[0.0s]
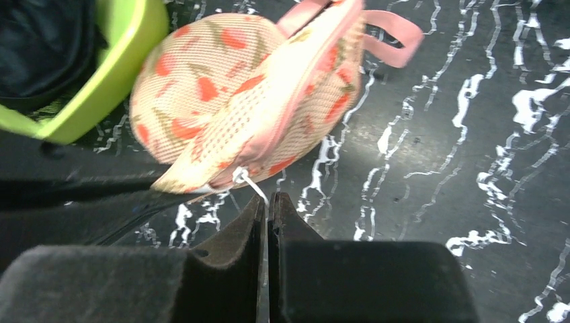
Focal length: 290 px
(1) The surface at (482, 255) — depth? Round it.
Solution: 28 cm.
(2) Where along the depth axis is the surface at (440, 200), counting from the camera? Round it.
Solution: 28 cm.
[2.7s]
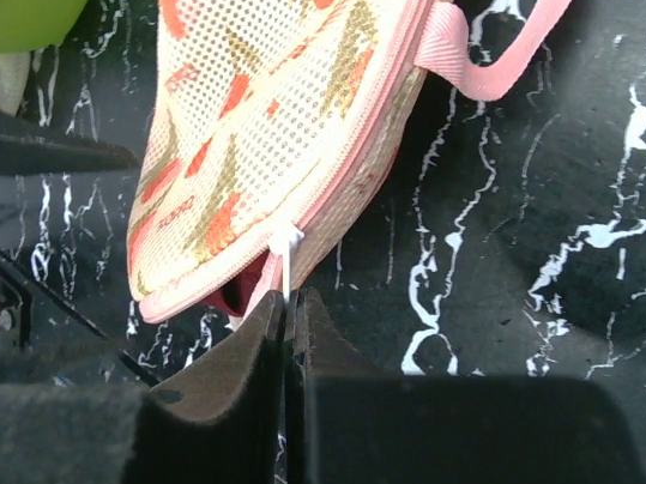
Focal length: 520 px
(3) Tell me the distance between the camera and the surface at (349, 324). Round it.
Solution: 26 cm.
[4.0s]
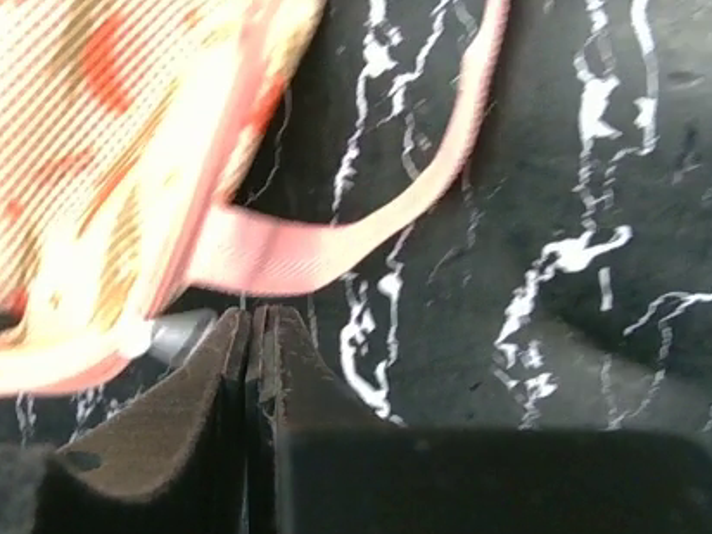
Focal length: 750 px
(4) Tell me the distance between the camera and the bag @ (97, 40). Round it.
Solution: 20 cm.
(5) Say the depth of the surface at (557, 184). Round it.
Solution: 21 cm.
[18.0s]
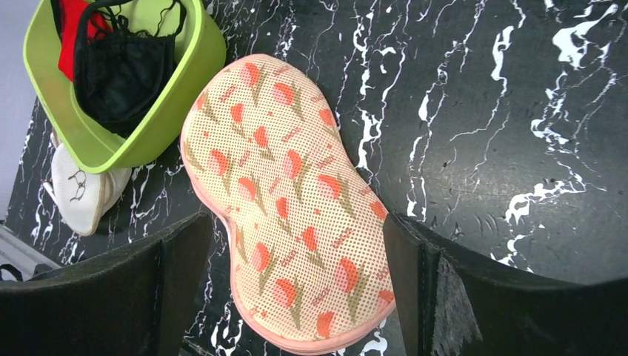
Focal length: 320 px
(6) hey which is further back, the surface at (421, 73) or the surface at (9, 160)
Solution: The surface at (9, 160).
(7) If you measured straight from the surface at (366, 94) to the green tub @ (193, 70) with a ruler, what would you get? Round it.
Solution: 20 cm.
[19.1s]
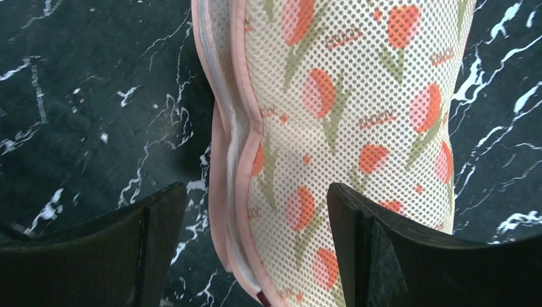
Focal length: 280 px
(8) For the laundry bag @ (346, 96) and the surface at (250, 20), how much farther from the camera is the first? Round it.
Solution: 4 cm.
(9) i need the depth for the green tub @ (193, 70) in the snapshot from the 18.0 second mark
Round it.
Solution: 38 cm.
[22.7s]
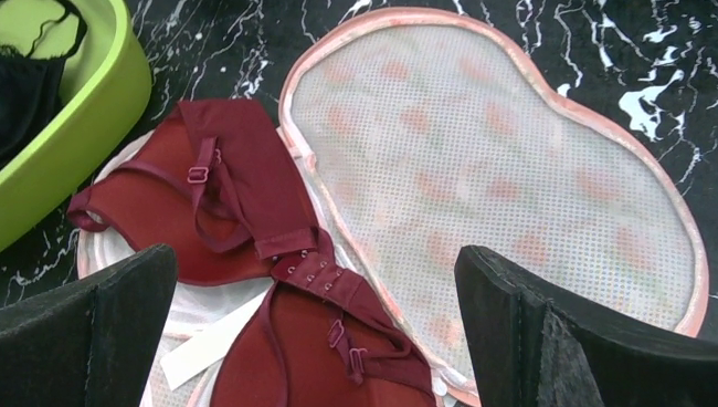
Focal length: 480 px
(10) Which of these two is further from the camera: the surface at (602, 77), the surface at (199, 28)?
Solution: The surface at (199, 28).
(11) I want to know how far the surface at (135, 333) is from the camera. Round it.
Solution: 11 cm.
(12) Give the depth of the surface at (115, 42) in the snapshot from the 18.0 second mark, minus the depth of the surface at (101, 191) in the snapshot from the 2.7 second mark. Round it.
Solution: 9 cm.
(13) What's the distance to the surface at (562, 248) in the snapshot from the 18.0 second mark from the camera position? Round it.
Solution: 26 cm.
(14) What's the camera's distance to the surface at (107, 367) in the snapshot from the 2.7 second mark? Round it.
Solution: 40 cm.
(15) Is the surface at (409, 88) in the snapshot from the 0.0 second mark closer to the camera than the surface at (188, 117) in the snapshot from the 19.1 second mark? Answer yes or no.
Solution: No.
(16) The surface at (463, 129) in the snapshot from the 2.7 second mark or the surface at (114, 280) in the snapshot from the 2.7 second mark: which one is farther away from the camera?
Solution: The surface at (114, 280) in the snapshot from the 2.7 second mark.
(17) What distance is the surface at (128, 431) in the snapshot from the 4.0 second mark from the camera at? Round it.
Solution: 8 cm.
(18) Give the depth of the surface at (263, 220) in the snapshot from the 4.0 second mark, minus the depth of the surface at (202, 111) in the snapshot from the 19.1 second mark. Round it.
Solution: 4 cm.
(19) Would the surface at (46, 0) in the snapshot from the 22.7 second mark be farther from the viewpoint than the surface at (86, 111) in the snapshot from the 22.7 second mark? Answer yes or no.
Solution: Yes.
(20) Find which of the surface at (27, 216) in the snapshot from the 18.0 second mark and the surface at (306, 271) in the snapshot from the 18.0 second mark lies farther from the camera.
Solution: The surface at (27, 216) in the snapshot from the 18.0 second mark.
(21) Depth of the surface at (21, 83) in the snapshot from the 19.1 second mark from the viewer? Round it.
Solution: 18 cm.
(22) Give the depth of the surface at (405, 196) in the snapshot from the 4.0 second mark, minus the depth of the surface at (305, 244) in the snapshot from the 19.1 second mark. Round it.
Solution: 4 cm.
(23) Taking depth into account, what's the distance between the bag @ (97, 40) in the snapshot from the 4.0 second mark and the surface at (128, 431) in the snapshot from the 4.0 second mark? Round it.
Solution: 15 cm.
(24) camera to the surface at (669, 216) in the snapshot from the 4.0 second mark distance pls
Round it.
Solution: 20 cm.
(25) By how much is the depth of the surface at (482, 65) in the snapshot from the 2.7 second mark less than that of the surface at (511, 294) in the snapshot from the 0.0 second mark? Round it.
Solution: 7 cm.
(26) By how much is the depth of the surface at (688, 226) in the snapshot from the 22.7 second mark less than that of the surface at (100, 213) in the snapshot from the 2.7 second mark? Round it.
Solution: 8 cm.
